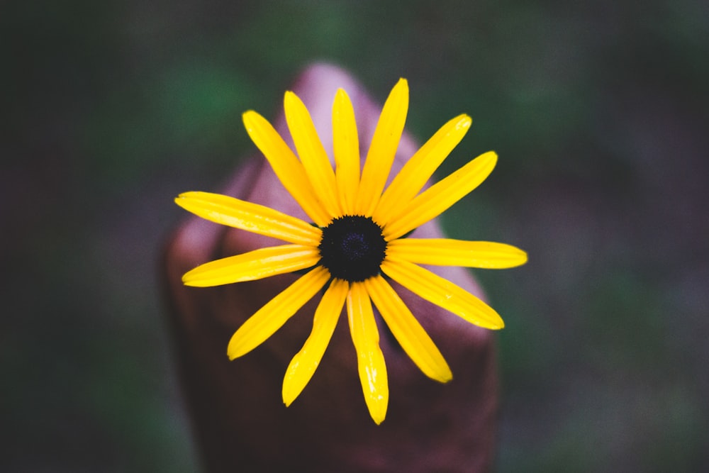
<question>How long is the yellow petal at 249,216, as best you can tell? Report lengths in inches.</question>
<answer>1.2in</answer>
<question>Measure the width of the flower disc florets from the image. Report lengths in inches.</question>
<answer>0.6in</answer>
<question>width check, the yellow flower at 354,240 vs 1.2in: is it wider
Yes or no?</question>
<answer>Yes</answer>
<question>Hey, how wide's the yellow petal at 249,216? Report lengths in inches.</question>
<answer>0.2in</answer>
<question>How far away does the flower disc florets sit from the point where this was shot? Report lengths in inches.</question>
<answer>8.3in</answer>
